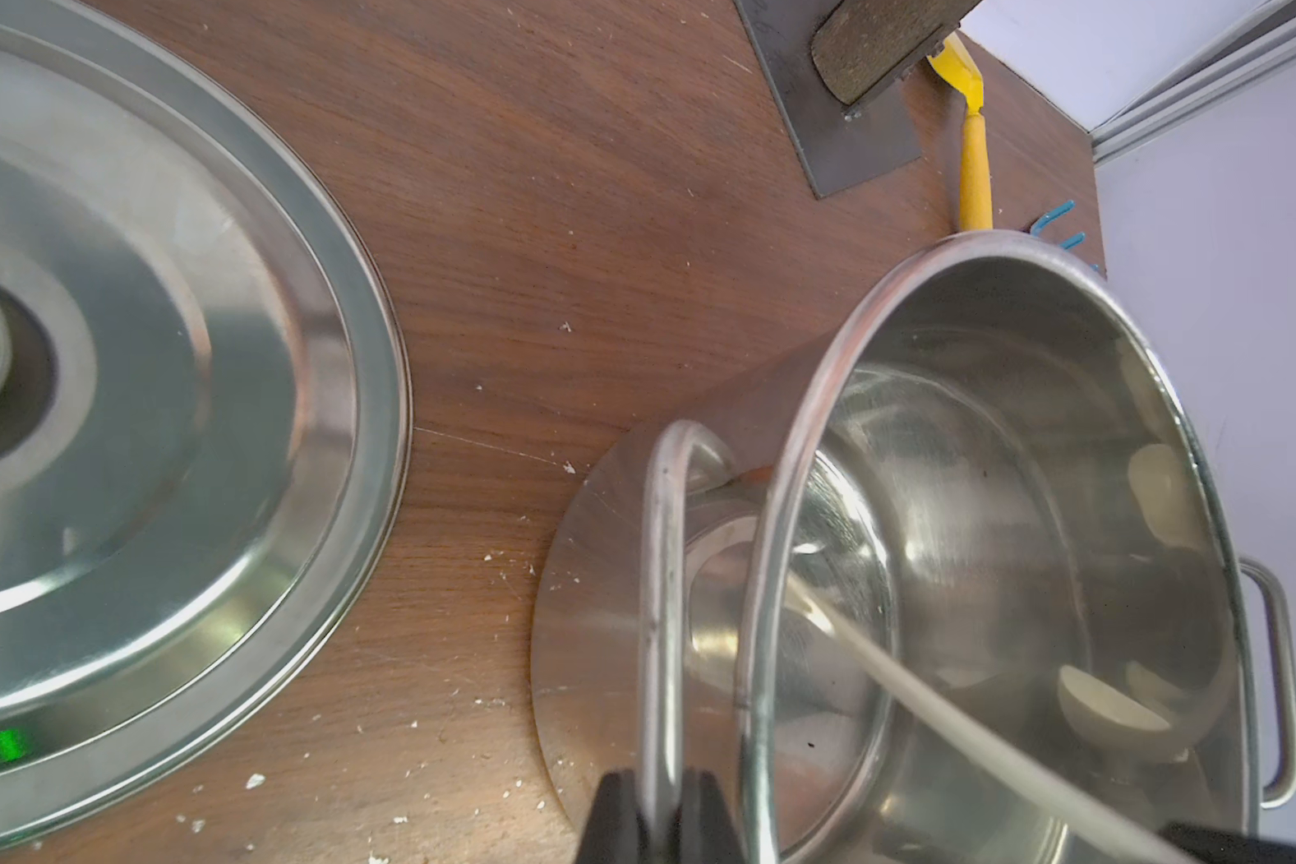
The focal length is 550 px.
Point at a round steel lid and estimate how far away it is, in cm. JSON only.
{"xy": [122, 406], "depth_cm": 18.9}
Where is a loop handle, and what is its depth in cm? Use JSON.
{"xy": [666, 585], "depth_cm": 9.3}
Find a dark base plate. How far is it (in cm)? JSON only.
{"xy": [781, 29], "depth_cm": 40.1}
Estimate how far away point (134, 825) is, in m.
0.181
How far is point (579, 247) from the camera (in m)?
0.300
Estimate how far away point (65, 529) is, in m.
0.178
